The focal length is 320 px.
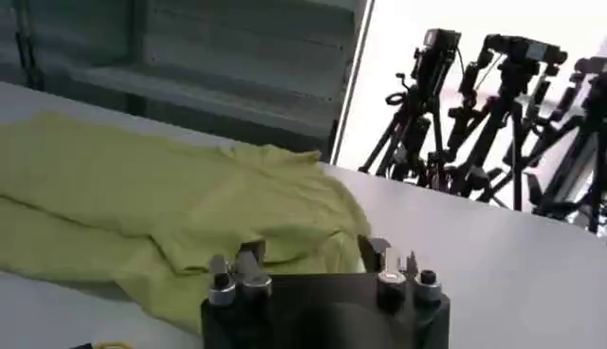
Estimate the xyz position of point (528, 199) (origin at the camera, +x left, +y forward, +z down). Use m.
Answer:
(-0.811, 1.140, 0.070)

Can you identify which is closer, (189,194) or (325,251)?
(325,251)

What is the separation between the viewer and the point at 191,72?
4.143 feet

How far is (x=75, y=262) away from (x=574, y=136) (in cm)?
136.5

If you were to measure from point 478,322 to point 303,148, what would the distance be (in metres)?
1.090

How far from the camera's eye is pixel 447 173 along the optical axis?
105.3 cm

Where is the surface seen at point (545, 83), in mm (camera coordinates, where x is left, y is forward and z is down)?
(-784, 1021, -317)

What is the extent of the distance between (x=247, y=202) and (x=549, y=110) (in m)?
1.256

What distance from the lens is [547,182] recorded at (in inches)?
45.83

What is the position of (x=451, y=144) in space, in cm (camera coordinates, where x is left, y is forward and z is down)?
(-47.1, 102.0, -11.7)

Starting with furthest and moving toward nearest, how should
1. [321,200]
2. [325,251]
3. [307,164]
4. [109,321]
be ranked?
[307,164] → [321,200] → [325,251] → [109,321]

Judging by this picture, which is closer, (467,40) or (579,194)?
(579,194)

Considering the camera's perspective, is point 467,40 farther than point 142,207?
Yes

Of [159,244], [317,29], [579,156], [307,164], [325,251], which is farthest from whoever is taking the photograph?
[317,29]

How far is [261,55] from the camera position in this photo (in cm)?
124.0

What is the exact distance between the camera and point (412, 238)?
1.220 ft

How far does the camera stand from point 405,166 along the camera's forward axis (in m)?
0.974

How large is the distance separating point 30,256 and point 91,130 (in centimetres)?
29.1

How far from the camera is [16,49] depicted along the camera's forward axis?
0.997m

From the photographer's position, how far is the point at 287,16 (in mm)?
1169

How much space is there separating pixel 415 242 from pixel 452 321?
0.111 metres

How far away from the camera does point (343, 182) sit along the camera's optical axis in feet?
1.566

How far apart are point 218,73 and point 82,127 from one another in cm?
89.8
